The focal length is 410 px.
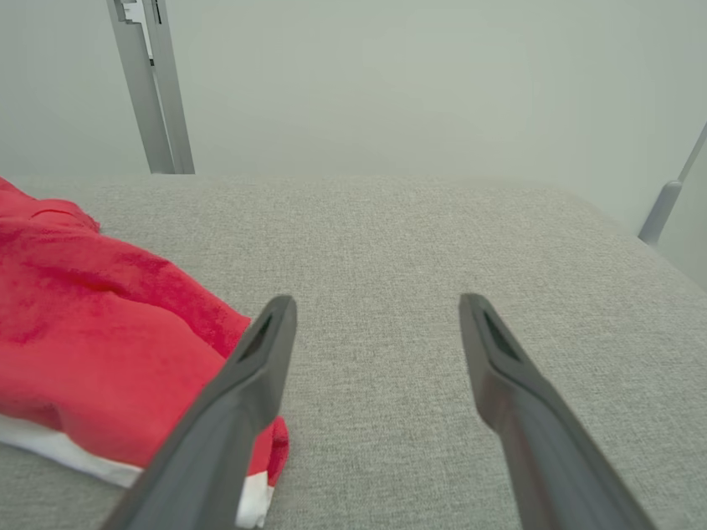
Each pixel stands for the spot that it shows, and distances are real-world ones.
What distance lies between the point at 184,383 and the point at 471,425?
0.433 feet

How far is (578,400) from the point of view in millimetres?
210

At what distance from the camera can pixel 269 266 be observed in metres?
0.280

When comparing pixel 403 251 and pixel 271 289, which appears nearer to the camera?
pixel 271 289

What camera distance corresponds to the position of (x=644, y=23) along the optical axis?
655mm

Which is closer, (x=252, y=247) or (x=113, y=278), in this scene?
(x=113, y=278)

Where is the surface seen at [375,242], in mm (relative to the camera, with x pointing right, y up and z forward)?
(17, 17, 318)

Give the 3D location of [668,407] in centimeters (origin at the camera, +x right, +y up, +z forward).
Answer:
(16.8, -7.6, 21.1)

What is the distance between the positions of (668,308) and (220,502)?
1.086 ft

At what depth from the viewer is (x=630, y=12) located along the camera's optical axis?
64.3 cm

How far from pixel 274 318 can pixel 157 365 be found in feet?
0.352

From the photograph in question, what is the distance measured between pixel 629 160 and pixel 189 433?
3.126 feet

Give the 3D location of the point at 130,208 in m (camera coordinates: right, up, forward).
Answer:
(-0.181, 0.046, 0.337)

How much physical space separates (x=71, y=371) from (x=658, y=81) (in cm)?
93.2

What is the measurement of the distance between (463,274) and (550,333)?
69 mm

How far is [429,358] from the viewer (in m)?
0.225

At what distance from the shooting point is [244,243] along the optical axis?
30.1 centimetres

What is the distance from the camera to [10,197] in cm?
28.1

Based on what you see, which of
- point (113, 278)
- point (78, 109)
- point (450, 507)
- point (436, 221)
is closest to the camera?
point (450, 507)

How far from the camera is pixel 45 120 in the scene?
0.651 m

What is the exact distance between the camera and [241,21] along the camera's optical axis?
0.599m

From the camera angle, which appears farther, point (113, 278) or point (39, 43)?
point (39, 43)

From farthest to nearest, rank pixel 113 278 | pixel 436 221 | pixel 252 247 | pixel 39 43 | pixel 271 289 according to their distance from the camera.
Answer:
pixel 39 43 → pixel 436 221 → pixel 252 247 → pixel 271 289 → pixel 113 278
